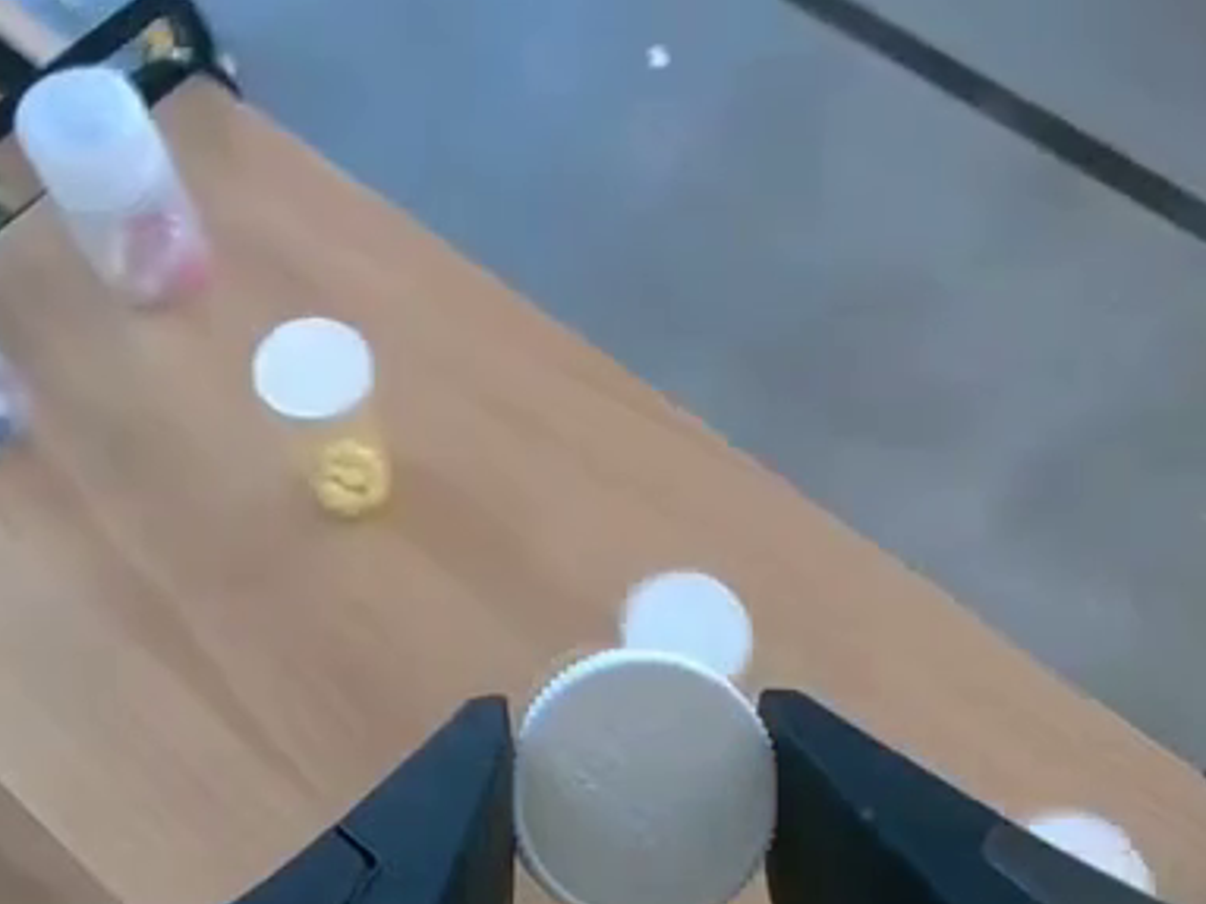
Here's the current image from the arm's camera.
For a 7.1 centimeters opening, is the small bottle at (x=96, y=149) narrow enough? Write 1 for yes and 0 for no.
Answer:
1
Could you work out the distance between the pale round cap at (x=647, y=770) and the small bottle at (x=96, y=149)? Answer in cm. Tell me briefly.
Answer:
Just about 23.6 centimeters.
What is the depth value of the pale round cap at (x=647, y=770)? Answer in cm. Answer in a sentence.
Answer:
I'd say 9.9 centimeters.
